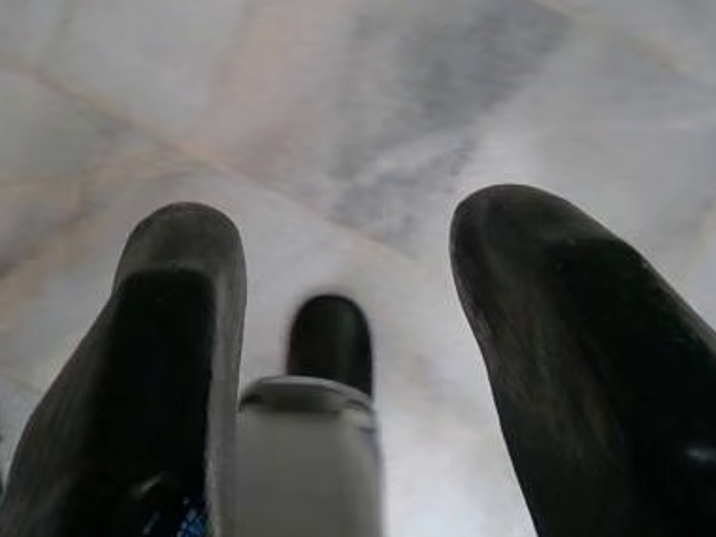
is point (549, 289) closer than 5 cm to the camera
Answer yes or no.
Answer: no
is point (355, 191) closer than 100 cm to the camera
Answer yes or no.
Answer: yes
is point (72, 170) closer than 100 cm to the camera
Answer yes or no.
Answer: yes
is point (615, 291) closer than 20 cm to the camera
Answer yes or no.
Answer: yes
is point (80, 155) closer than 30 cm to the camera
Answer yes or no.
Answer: no
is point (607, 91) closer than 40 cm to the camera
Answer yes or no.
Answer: no
